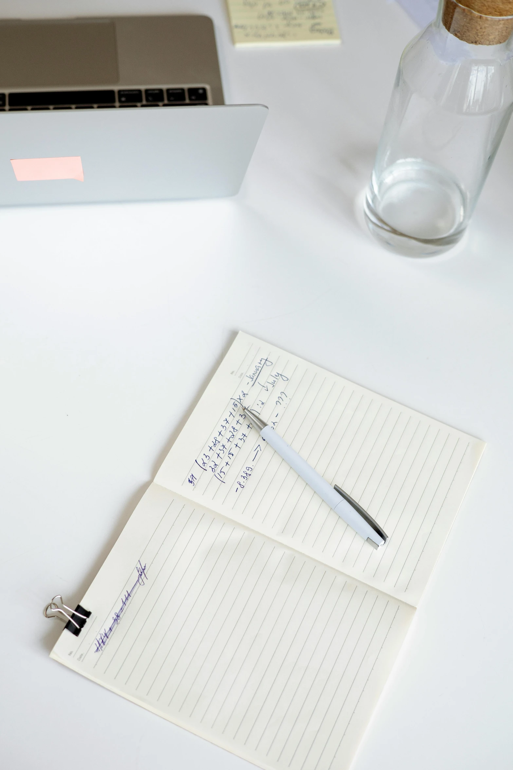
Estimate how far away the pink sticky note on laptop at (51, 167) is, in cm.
69.6
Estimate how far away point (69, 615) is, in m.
0.57
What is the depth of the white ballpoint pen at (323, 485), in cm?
62.1
